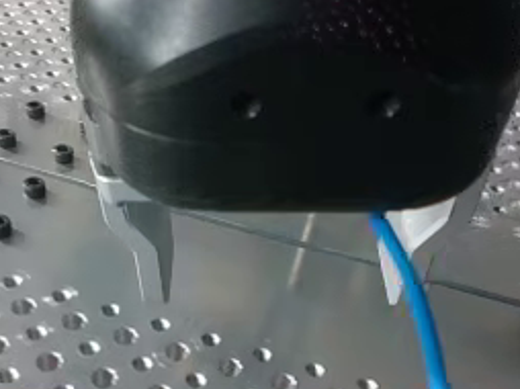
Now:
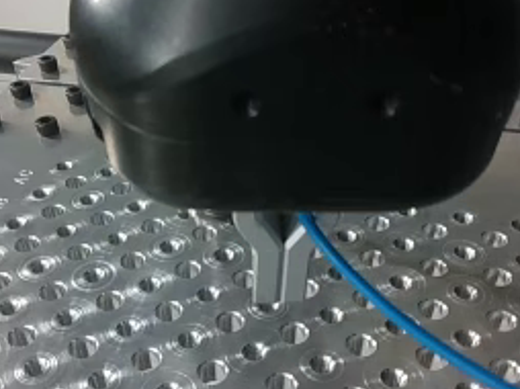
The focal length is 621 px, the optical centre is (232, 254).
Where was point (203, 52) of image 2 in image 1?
moved
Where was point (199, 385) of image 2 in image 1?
out of view
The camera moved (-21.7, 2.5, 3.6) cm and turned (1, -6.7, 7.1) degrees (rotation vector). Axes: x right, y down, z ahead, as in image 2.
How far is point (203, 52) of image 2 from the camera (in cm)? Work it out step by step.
Same point in image 1: it moved, so can't triangulate
Estimated depth ≈ 7.4 cm
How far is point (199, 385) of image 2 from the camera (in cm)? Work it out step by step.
Same point in image 1: out of view, so can't triangulate
Estimated depth ≈ 17.6 cm
